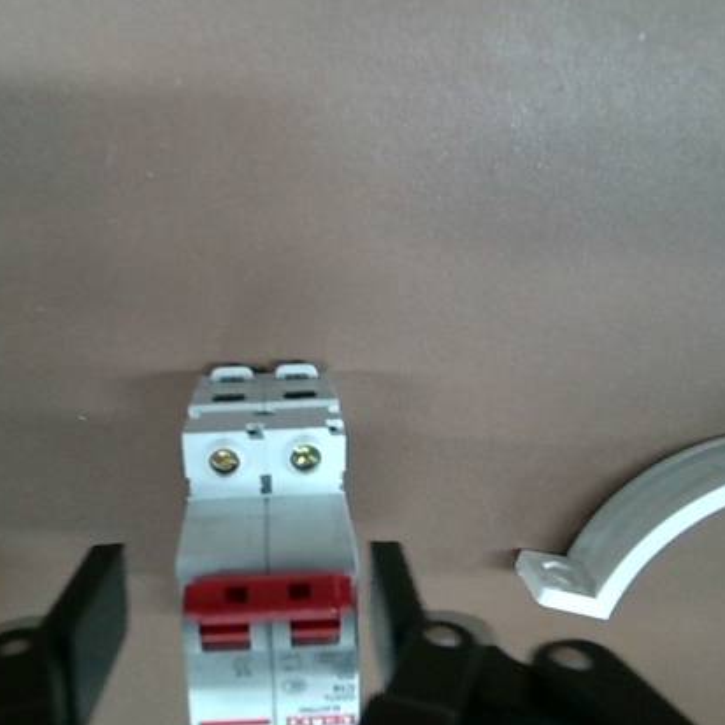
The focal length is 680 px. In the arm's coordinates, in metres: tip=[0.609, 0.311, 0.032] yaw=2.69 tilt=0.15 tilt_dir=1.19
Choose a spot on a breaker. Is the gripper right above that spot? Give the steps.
Breaker: at (265, 604)
Where the gripper would land: (245, 573)
Gap right in the picture ≈ 0.006 m
Gap up in the picture ≈ 0.017 m, after correcting for the viewing angle (in raw pixels, the point is below the landing spot)
Picture right, in the arm's axes = (cos(yaw), sin(yaw)) = (cos(2.69), sin(2.69)) = (-0.900, 0.436)
Picture up, in the arm's axes = (-sin(yaw), cos(yaw)) = (-0.436, -0.900)
Move = gap right × picture right + gap up × picture up = 0.006 × (-0.900, 0.436) + 0.017 × (-0.436, -0.900) = (-0.013, -0.013) m
Goal = tip + move = (0.609, 0.311) + (-0.013, -0.013) = (0.596, 0.298) m
Length of the move = √((-0.013)² + (-0.013)²) = 0.018 m
Lined up (within 0.02 m)? 0.018 < 0.02, so yes
